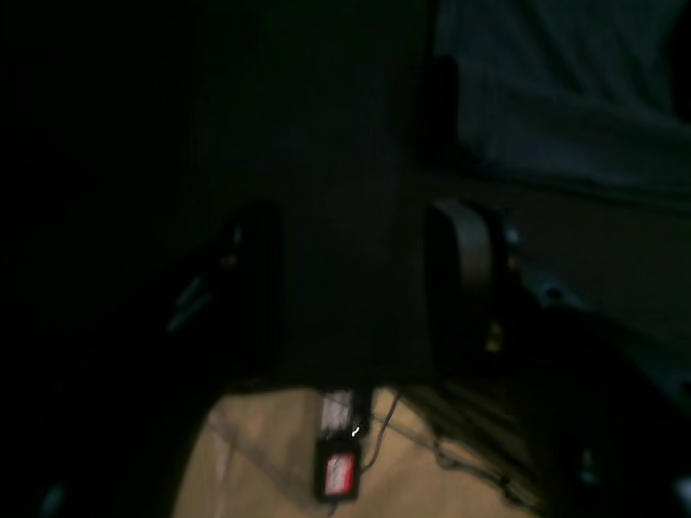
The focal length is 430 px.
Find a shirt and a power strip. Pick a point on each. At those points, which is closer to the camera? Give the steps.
Shirt: at (638, 82), depth ≈ 26.2 cm
Power strip: at (339, 465), depth ≈ 87.9 cm
Compare the depths: 26.2 < 87.9
Closer: shirt
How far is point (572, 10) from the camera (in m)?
0.243
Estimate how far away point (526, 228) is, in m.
0.242
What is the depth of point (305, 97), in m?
0.184
